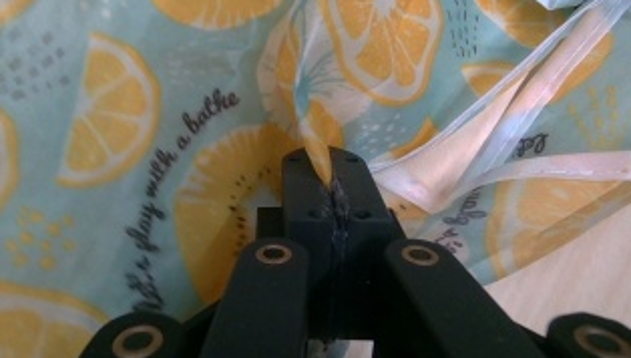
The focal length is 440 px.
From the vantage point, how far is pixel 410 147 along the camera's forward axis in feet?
0.458

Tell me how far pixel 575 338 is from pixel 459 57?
96 millimetres

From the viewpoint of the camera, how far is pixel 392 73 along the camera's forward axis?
5.17 inches

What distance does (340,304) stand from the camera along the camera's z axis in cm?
8.7

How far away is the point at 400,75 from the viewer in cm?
13.2

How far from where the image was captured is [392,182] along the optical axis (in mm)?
139

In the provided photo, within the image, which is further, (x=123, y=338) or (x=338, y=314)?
(x=338, y=314)

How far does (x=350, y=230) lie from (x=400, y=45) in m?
0.070

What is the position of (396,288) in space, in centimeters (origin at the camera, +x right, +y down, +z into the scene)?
(1.3, 1.7, 7.2)

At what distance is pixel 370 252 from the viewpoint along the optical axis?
85 millimetres

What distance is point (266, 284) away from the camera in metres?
0.067

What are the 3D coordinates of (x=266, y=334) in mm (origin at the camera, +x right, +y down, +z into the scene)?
(-7, 20, 57)

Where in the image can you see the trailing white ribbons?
(517,71)

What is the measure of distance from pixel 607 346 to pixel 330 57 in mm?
90

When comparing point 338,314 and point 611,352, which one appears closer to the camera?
point 611,352

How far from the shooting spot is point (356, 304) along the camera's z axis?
87 millimetres
